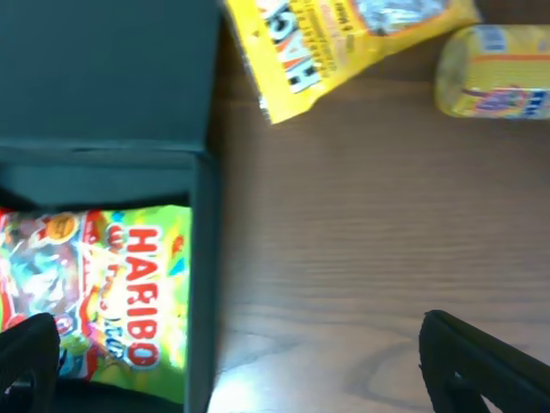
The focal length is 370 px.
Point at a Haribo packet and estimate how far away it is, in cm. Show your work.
Position in the image: (78, 288)
Edges: (71, 378), (76, 213)
Size in the image = sqrt((76 - 71)^2 + (378 - 213)^2) = 165 px
True size: about 12.6 cm
Distance = focal length * true size / size in the image = 370 * 12.6 / 165 = 28.3 cm
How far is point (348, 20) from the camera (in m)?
0.242
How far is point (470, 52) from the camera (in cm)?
22.6
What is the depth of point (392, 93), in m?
0.275
